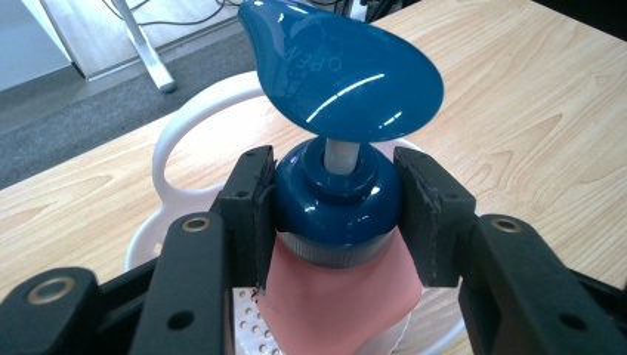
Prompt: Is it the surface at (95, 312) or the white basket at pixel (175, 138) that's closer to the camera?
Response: The surface at (95, 312).

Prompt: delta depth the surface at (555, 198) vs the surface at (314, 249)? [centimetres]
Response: 14.9 cm.

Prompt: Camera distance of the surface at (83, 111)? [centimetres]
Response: 124.8 cm.

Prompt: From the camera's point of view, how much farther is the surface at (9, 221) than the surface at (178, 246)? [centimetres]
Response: 18.0 cm.

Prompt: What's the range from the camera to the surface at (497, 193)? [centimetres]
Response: 24.2 cm.

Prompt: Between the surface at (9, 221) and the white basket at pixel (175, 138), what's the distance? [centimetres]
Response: 23.7 cm.

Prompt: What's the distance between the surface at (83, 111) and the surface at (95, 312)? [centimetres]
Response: 149.5 cm.

